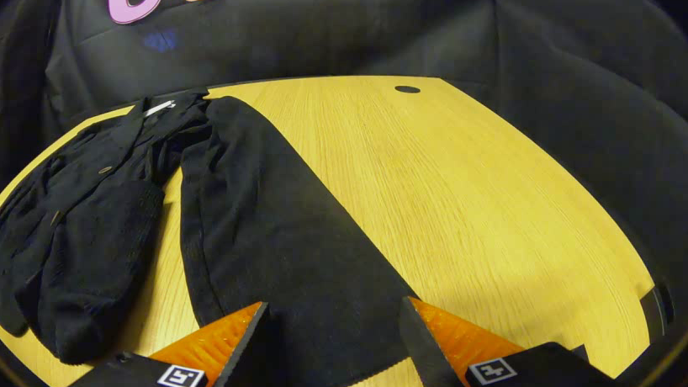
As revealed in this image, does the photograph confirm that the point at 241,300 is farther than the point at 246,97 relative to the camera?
No

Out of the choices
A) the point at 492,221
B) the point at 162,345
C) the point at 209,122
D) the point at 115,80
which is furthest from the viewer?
the point at 115,80

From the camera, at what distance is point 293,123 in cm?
38.8

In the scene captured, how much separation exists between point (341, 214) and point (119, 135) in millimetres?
452

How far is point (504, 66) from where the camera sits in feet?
2.435

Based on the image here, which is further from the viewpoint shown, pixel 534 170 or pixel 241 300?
pixel 534 170

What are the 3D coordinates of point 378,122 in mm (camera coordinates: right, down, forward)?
(49, -115, 382)

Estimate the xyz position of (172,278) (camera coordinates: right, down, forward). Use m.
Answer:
(-0.125, 0.068, 0.166)

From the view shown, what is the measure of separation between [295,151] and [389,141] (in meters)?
0.114

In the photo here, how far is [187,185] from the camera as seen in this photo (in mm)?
245

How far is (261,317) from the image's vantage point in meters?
0.125

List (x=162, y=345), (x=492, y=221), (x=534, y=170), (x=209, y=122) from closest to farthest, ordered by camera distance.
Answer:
(x=162, y=345) → (x=492, y=221) → (x=534, y=170) → (x=209, y=122)

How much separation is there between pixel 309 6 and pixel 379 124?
602 millimetres

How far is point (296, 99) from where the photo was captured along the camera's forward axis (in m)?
0.487

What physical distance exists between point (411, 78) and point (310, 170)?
0.518 m

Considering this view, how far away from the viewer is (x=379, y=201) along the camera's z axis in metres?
0.237

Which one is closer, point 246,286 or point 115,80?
point 246,286

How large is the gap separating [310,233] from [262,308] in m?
0.080

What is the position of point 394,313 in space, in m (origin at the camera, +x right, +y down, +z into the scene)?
(0.031, 0.079, 0.148)

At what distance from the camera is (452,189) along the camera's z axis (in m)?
0.251

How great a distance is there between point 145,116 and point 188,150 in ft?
1.006

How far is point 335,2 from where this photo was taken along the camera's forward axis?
0.640m

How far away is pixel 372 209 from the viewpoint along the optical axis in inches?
8.99
